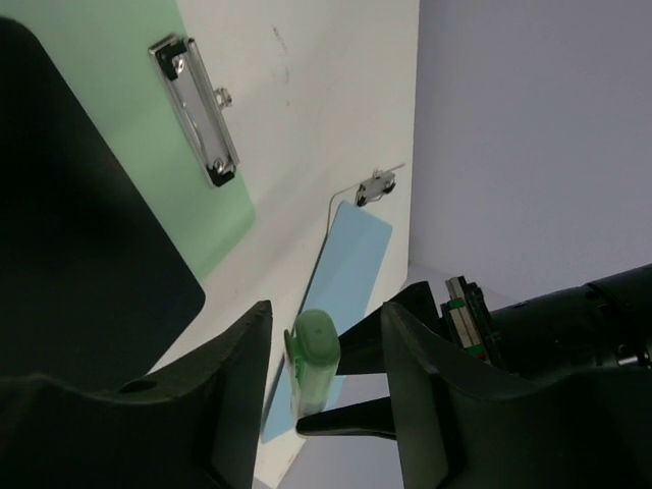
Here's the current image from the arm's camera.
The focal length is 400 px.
Question: Which is the far one, the spot at pixel x=434, y=341 or the spot at pixel x=231, y=15?
Answer: The spot at pixel x=231, y=15

Question: how far away is the spot at pixel x=336, y=174 from the spot at pixel x=434, y=341
Answer: 35.6 centimeters

Question: Pick the farther one: the spot at pixel x=336, y=174 or the spot at pixel x=205, y=384.
Answer: The spot at pixel x=336, y=174

Question: Under 44 centimeters from the camera, the spot at pixel x=387, y=260? (yes/no)
Answer: No

Question: Between the spot at pixel x=350, y=58 and the spot at pixel x=212, y=364, which is nearer the lens?
Answer: The spot at pixel x=212, y=364

